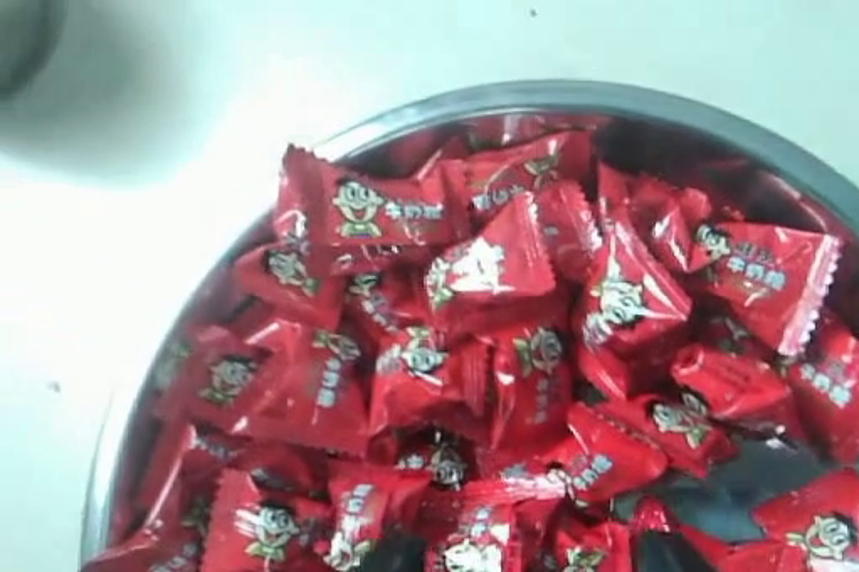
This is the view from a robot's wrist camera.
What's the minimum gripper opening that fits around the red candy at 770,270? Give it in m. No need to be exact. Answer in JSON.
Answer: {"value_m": 0.03}
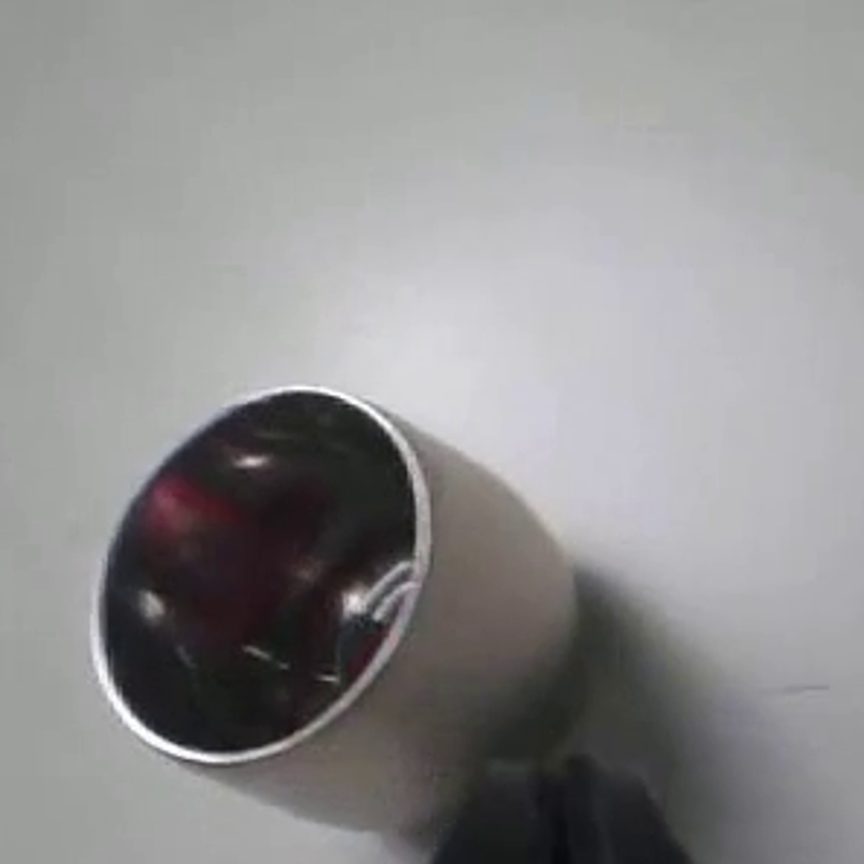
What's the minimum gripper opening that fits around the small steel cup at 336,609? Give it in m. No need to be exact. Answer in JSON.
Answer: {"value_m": 0.08}
